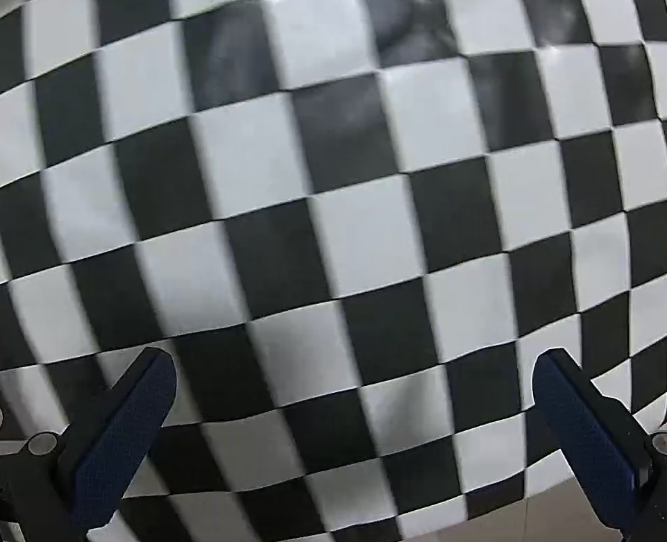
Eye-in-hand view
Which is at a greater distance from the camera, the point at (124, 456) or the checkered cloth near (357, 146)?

the checkered cloth near (357, 146)

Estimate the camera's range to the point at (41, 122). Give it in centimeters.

11.7 cm

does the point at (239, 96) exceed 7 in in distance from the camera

no

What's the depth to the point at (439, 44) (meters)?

0.124 m

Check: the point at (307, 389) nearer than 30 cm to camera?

yes

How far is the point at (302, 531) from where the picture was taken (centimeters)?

16.2 cm

